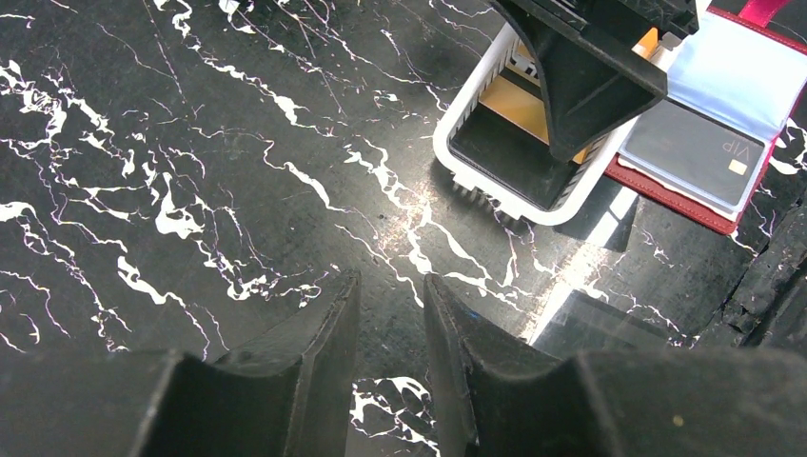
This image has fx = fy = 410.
Give me the side offset to the white basket near (469, 178), measured from the fingertips. Use millimetres.
Answer: Right: 51 millimetres.
Give me the side offset to the dark VIP card near (690, 151), measured from the fingertips. Use millimetres.
Answer: Right: 214 millimetres.
How far does the hand need to go straight ahead to be even with the white basket near (469, 178) (millimetres)?
Answer: 118 millimetres.
Approach-axis distance from fingertips to the dark VIP card near (690, 151), please. Use millimetres.
Answer: 150 millimetres.
